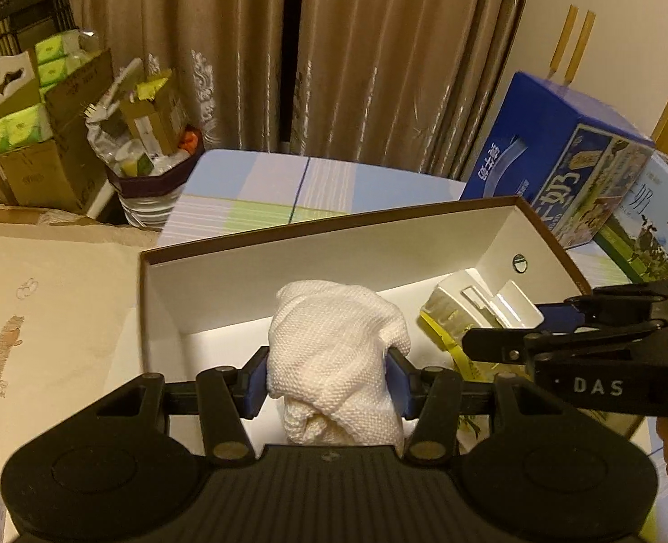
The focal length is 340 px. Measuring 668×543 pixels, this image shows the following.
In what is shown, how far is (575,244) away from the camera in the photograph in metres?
0.45

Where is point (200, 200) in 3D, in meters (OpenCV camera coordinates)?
(-0.169, -0.090, 0.398)

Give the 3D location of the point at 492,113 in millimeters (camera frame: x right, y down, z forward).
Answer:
(627, -620, 1115)

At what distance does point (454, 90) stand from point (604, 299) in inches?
49.79

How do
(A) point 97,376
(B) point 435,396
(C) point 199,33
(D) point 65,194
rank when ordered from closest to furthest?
1. (B) point 435,396
2. (A) point 97,376
3. (D) point 65,194
4. (C) point 199,33

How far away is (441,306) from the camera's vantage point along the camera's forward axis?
19.3 cm

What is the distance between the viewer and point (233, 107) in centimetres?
129.4

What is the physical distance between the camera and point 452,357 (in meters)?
0.31

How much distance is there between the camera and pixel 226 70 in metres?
1.17

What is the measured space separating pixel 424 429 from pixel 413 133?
4.735ft

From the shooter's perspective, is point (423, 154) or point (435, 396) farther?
point (423, 154)

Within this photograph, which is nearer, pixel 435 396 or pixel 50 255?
pixel 435 396

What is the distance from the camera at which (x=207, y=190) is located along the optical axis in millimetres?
410

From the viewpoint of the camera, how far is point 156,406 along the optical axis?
7.3cm

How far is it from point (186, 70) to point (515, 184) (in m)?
1.43

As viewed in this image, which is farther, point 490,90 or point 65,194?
point 490,90

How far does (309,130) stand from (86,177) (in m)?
0.91

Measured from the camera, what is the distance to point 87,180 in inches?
30.37

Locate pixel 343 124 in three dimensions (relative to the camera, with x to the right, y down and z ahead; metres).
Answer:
(0.043, -0.629, 1.343)

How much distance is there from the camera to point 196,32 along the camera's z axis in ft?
3.33

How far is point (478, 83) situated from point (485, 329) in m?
1.26

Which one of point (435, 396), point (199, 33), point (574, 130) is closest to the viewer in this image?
point (435, 396)

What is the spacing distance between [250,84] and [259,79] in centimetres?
4.4
